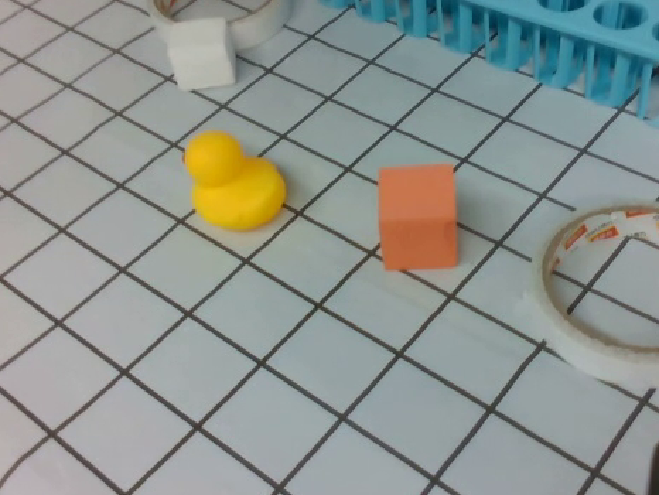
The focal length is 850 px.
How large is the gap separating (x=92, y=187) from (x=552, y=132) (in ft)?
0.833

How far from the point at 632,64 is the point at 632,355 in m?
0.181

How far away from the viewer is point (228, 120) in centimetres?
50.6

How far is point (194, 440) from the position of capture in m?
0.363

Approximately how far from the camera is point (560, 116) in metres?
0.470

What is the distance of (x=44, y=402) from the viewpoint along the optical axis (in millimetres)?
385

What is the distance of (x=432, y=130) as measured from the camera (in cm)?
48.0

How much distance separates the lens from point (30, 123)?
0.522 m

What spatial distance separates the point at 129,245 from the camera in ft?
1.458

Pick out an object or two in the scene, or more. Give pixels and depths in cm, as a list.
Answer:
- tape roll (642, 290): 38.7 cm

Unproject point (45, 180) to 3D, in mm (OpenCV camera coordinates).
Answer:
(-158, -37, 486)

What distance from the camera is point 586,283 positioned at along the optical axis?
0.393 metres

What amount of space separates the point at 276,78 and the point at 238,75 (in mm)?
25

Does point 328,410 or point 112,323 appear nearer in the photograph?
point 328,410

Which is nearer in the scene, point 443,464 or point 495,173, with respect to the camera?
point 443,464

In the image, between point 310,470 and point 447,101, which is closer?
point 310,470

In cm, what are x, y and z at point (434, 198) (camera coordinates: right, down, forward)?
(4.9, -2.3, 39.2)

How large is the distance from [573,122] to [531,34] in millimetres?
65
